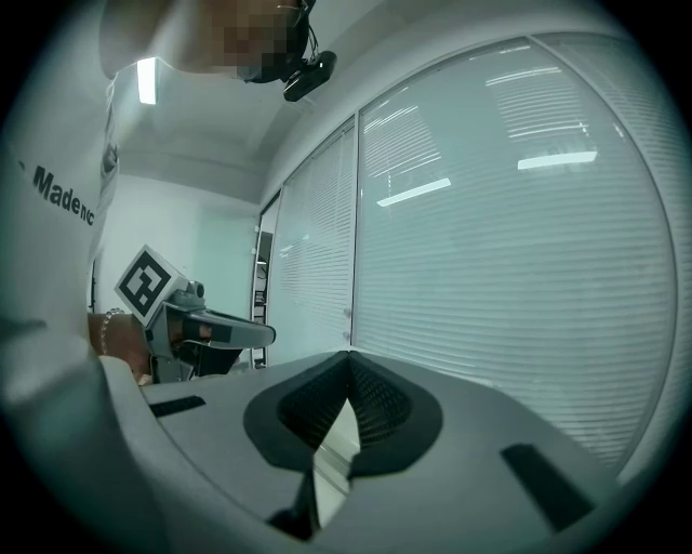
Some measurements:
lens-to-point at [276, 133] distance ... 1.84m
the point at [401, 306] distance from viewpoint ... 0.50m
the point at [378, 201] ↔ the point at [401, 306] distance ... 0.41m
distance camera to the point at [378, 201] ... 0.61m
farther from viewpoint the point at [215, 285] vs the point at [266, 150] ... the point at [266, 150]
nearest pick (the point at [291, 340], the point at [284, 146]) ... the point at [291, 340]
